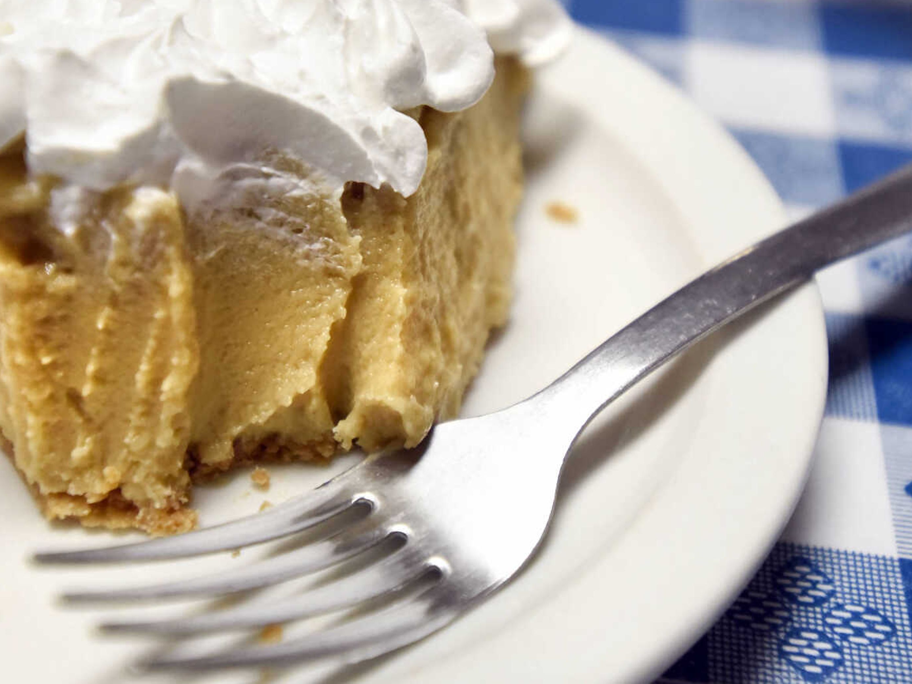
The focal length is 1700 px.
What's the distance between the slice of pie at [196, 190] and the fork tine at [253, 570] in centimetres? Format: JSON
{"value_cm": 5}
